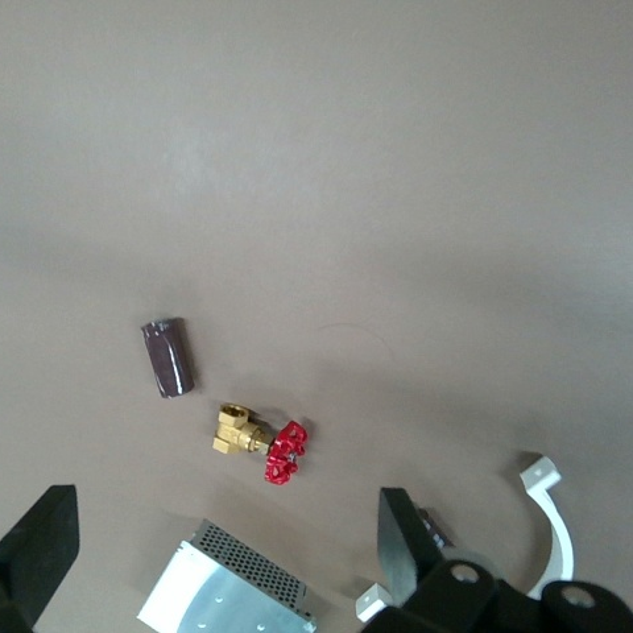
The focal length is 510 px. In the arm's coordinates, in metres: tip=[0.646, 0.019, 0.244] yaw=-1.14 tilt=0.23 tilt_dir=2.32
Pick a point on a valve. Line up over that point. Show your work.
Valve: at (261, 445)
Going straight down, the gripper lands at: (316, 350)
Error right in the image ≈ -0.041 m
Error up in the image ≈ -0.073 m
Image right, in the arm's axes = (cos(yaw), sin(yaw)) = (cos(-1.14), sin(-1.14)) = (0.418, -0.909)
Image up, in the arm's axes = (-sin(yaw), cos(yaw)) = (0.909, 0.418)
Move = error right × image right + error up × image up = -0.041 × (0.418, -0.909) + (-0.073) × (0.909, 0.418) = (-0.083, 0.007) m
New position = tip + move = (0.646, 0.019) + (-0.083, 0.007) = (0.563, 0.026) m
Distance to move = √((-0.083)² + 0.007²) = 0.083 m
Lined up before the move (within 0.02 m)? 0.083 ≥ 0.02, so no
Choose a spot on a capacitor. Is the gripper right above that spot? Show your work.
Capacitor: at (168, 356)
Going straight down, the gripper lands at: (316, 350)
Error right in the image ≈ -0.116 m
Error up in the image ≈ -0.004 m
Image right, in the arm's axes = (cos(yaw), sin(yaw)) = (cos(-1.14), sin(-1.14)) = (0.418, -0.909)
Image up, in the arm's axes = (-sin(yaw), cos(yaw)) = (0.909, 0.418)
Move = error right × image right + error up × image up = -0.116 × (0.418, -0.909) + (-0.004) × (0.909, 0.418) = (-0.052, 0.104) m
New position = tip + move = (0.646, 0.019) + (-0.052, 0.104) = (0.594, 0.123) m
Distance to move = √((-0.052)² + 0.104²) = 0.116 m
Lined up (within 0.02 m)? 0.116 ≥ 0.02, so no
